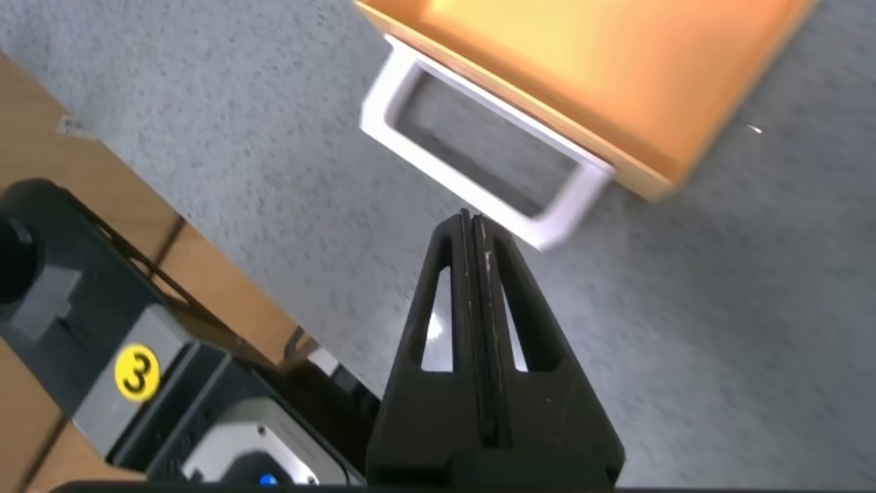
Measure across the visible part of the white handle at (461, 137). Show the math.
True span ≈ 14.7 cm
Edge pixels: (374, 84), (584, 213)
Apparent span = sqrt((584 - 374)^2 + (213 - 84)^2) = 246 px
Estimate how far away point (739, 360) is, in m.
0.24
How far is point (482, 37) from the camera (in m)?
0.29
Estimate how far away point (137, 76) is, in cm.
37.9
